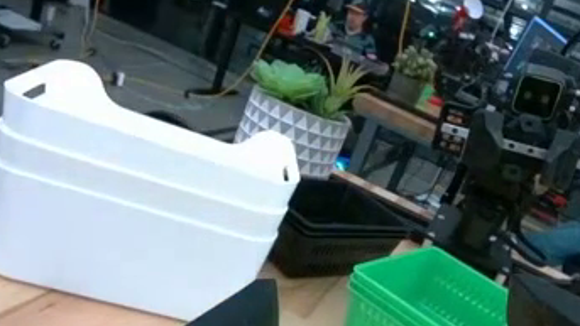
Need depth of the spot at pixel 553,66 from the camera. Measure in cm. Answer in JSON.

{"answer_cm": 59}

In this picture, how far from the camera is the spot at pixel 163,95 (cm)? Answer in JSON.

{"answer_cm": 438}

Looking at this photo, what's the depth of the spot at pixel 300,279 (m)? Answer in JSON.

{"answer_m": 0.53}

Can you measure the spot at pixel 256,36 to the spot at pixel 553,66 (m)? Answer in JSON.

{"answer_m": 3.96}

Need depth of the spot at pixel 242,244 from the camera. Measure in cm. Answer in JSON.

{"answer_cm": 38}

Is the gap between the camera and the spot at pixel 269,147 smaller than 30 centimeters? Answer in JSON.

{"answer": false}

